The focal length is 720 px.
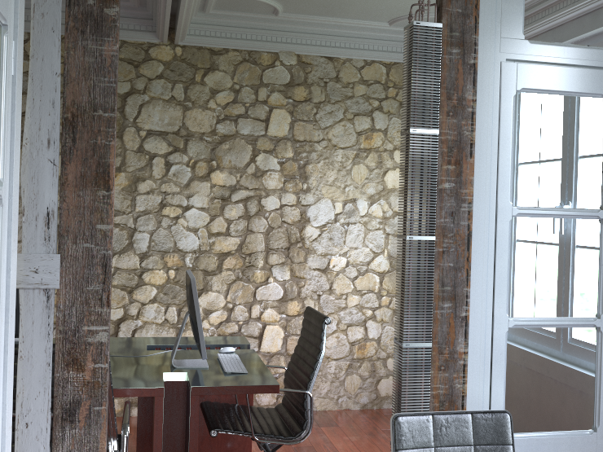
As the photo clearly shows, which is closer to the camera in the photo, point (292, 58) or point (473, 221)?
point (473, 221)

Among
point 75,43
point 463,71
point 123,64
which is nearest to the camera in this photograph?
point 75,43

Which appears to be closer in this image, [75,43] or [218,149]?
[75,43]

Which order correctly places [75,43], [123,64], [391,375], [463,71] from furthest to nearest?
1. [391,375]
2. [123,64]
3. [463,71]
4. [75,43]

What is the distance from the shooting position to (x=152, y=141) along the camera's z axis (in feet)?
17.6

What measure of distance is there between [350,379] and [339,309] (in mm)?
566

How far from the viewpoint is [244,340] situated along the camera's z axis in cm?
461

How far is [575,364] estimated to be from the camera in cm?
285

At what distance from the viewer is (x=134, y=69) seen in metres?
5.32

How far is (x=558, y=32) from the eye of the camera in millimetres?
4484

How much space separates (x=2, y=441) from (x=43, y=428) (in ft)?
1.29

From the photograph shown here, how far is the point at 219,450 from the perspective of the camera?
14.0 feet

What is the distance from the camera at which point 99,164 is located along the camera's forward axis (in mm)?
2524

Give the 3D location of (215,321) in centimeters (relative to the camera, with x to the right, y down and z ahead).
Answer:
(-65, 72, 551)

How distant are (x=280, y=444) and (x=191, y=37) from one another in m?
3.11

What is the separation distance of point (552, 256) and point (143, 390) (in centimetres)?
190

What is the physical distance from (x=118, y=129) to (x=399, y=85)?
222 centimetres

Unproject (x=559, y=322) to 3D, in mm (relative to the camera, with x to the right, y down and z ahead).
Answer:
(1011, 380, 2816)

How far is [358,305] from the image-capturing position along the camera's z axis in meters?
5.74

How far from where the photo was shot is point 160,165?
5.38 metres

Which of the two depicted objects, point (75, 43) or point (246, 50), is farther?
point (246, 50)

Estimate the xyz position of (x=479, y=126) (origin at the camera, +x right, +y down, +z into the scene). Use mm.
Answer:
(677, -378, 2724)

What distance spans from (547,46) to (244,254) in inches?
127
